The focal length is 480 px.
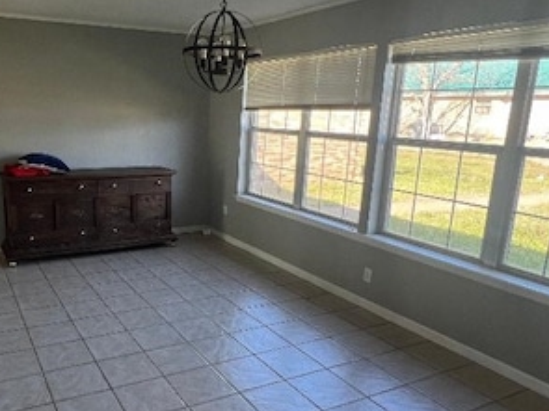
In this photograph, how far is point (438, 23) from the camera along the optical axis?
11.0 feet

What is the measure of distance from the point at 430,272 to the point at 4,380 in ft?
8.99

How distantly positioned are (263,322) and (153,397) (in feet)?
3.93

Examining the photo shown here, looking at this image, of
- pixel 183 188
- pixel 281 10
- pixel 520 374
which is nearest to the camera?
pixel 520 374

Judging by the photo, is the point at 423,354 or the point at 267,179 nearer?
the point at 423,354

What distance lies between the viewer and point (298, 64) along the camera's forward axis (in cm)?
449

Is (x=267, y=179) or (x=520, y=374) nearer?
(x=520, y=374)

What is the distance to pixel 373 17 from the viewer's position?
3.77 metres

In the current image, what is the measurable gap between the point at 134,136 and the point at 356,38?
2.53 metres

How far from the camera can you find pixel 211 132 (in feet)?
18.6

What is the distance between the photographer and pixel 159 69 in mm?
5167

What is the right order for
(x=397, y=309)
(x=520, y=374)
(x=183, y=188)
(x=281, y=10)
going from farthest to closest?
(x=183, y=188) > (x=281, y=10) > (x=397, y=309) > (x=520, y=374)

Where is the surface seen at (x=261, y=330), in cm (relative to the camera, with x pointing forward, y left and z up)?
(335, 12, -86)

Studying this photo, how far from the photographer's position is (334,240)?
165 inches

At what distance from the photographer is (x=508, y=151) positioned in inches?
123

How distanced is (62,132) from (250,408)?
3.51 m

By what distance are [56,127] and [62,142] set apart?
0.53ft

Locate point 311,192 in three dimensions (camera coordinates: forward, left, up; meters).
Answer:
(4.57, -0.28, 0.11)

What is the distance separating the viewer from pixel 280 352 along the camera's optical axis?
3074 mm

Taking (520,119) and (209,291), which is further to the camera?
(209,291)

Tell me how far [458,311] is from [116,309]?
7.56 feet

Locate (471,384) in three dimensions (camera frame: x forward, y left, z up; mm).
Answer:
(2967, -1061, -1013)

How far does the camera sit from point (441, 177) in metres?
3.50
